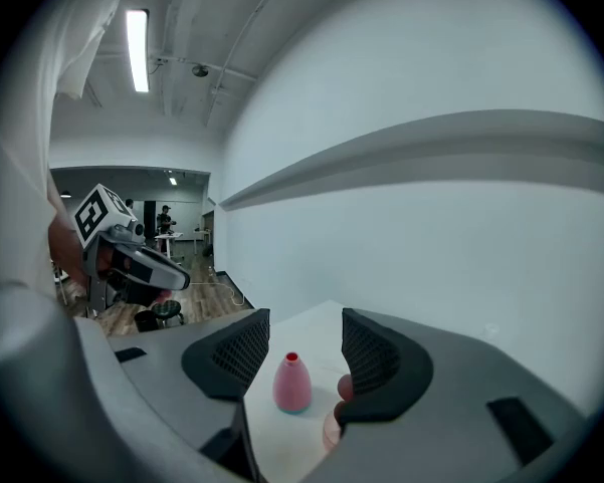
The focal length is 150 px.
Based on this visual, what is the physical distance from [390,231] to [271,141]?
1.046m

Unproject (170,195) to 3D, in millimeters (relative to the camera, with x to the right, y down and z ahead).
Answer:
(-4725, -1617, 4336)

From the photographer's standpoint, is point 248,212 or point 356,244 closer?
point 356,244

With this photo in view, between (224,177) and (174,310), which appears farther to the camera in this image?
(224,177)

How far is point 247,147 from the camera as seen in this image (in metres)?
1.468

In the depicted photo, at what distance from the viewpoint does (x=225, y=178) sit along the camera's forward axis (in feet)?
7.590

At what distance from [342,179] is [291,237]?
1.811 ft

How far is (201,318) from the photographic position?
1.546 metres

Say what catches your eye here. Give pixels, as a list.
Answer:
- container (290, 383)

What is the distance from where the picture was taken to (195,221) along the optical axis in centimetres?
503.1

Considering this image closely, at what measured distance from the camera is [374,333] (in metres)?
0.068

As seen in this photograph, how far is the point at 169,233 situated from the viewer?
3313 millimetres

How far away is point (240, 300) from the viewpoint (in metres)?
2.081

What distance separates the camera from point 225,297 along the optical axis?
2119 millimetres

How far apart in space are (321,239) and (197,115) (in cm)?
374.8

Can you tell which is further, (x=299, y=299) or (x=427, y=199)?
(x=299, y=299)

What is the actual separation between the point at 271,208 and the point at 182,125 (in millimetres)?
3114

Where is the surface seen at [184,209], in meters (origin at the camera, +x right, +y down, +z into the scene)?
(-4.331, -1.153, 4.746)
